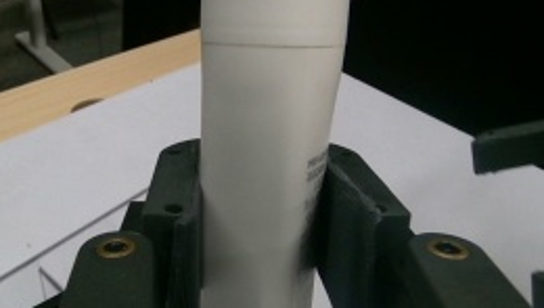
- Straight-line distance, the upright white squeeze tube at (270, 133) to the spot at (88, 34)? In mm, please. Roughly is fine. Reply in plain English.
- Somewhere around 1967 millimetres.
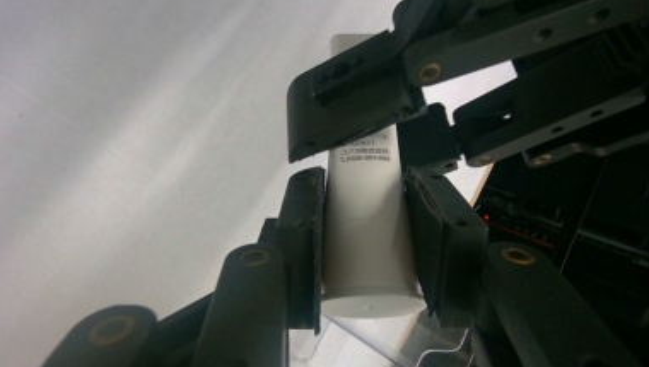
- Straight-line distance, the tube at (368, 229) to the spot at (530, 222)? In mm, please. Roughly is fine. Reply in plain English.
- Somewhere around 2303 millimetres.
